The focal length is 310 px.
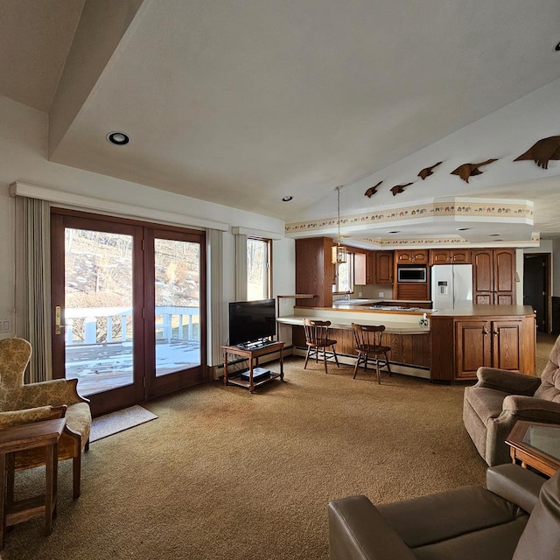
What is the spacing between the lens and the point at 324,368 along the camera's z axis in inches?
199

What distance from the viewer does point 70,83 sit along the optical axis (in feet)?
8.17

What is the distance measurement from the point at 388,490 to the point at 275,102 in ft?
10.1

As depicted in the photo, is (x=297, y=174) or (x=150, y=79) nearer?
(x=150, y=79)

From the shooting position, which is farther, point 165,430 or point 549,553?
point 165,430

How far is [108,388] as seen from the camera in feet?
10.9

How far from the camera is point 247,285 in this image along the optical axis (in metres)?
4.82

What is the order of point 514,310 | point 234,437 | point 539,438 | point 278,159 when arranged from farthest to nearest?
point 514,310 > point 278,159 > point 234,437 > point 539,438

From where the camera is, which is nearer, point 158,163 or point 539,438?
point 539,438

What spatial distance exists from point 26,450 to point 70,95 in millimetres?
2549

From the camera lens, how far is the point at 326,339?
4.96 meters

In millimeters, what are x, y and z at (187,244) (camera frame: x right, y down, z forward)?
(-1204, -462, 4109)

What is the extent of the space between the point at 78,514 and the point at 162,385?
6.40ft

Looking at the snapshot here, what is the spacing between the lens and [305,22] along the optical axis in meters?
2.03

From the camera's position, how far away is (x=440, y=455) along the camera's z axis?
250 cm

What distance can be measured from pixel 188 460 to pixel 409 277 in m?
6.61

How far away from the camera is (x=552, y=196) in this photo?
374cm

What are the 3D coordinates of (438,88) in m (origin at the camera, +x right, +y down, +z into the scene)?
(1.46, -1.75, 2.89)

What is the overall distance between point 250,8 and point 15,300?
2841 millimetres

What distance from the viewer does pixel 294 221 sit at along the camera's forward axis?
18.3ft

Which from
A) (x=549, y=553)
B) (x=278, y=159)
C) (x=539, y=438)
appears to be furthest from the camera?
(x=278, y=159)

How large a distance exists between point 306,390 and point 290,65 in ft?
11.3

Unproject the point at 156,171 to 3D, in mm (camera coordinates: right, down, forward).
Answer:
(-1317, -1158, 3350)
